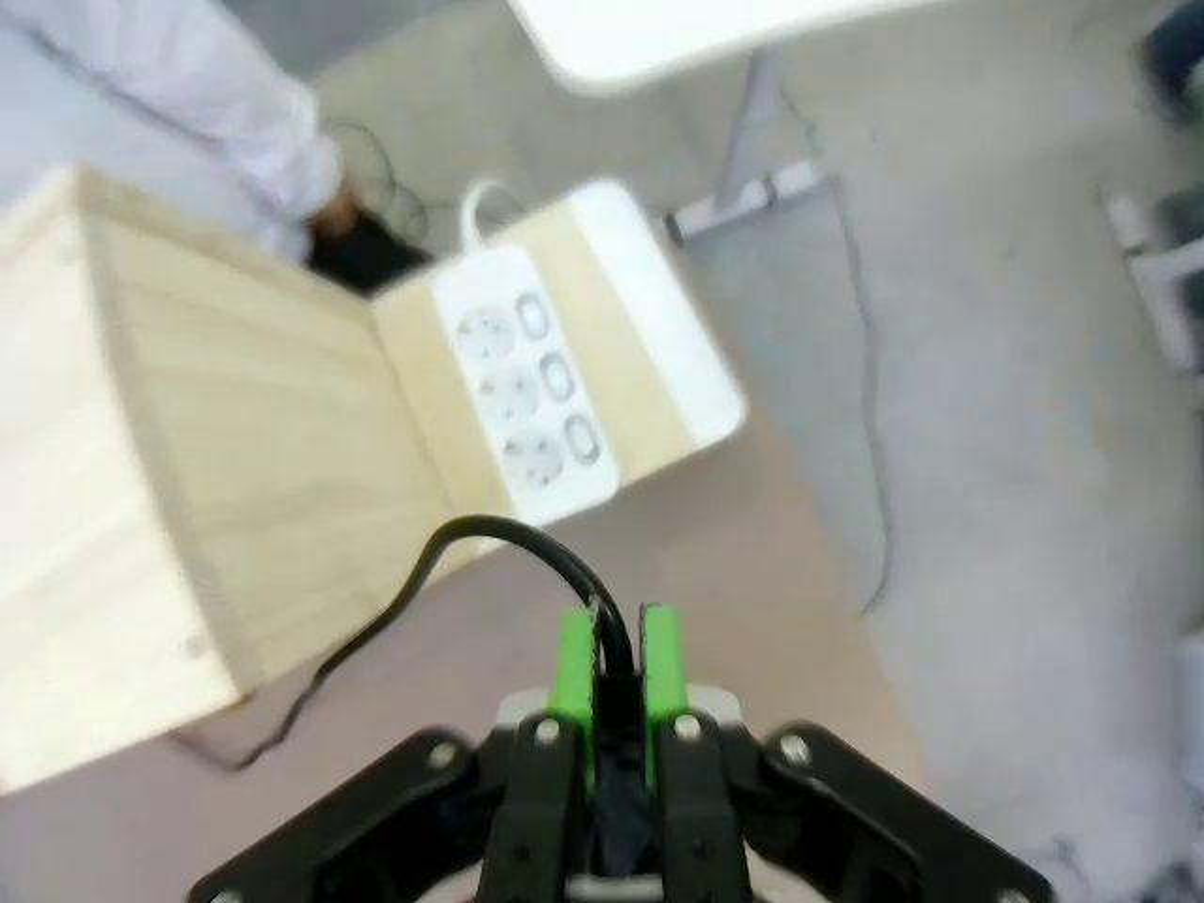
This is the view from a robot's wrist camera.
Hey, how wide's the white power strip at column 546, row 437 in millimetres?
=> 70 mm
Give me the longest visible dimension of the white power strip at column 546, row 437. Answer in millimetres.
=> 181 mm
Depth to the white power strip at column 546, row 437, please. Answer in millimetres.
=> 416 mm
